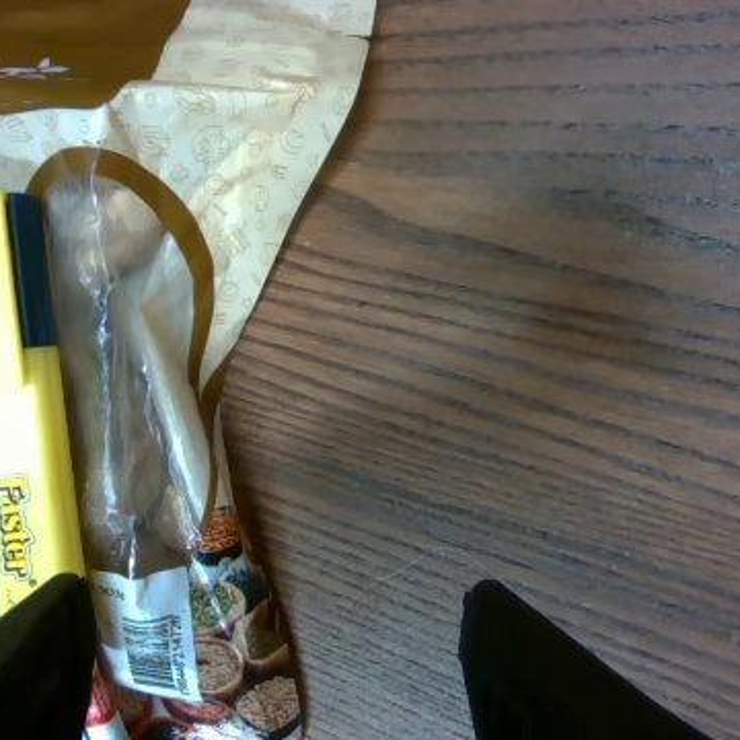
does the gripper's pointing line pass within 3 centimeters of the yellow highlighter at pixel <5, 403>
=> Nope.
